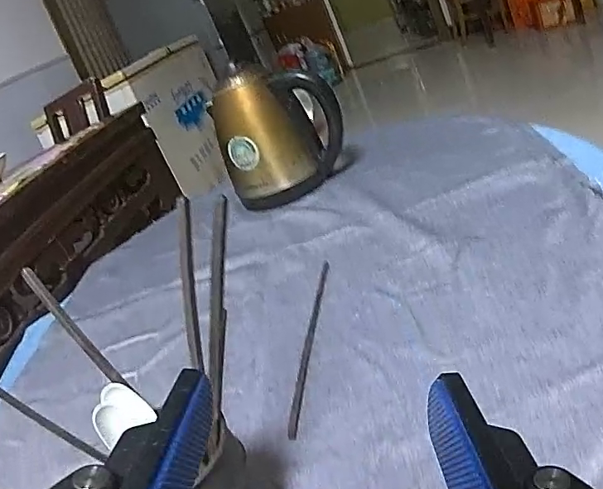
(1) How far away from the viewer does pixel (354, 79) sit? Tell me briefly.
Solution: The distance from the camera to pixel (354, 79) is 419 centimeters.
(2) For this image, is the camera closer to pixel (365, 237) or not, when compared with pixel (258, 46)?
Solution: yep
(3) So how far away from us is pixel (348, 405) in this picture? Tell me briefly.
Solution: In camera coordinates, pixel (348, 405) has a depth of 39 centimeters.
